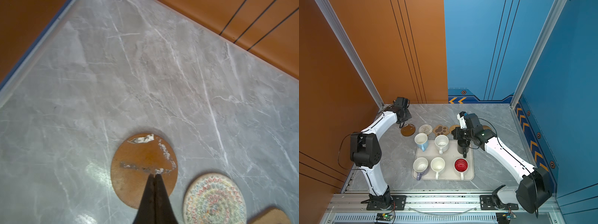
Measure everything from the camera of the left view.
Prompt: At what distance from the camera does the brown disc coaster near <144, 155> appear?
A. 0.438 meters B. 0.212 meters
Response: B

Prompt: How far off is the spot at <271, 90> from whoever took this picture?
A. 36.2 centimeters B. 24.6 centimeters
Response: B

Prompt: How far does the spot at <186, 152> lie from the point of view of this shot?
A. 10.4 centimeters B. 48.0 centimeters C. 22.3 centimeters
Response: C

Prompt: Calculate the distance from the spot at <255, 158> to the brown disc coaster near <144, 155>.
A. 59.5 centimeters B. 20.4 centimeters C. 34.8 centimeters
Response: B

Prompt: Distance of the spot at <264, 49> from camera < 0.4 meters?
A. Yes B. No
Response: A

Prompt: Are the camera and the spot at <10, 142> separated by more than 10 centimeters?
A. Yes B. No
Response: A

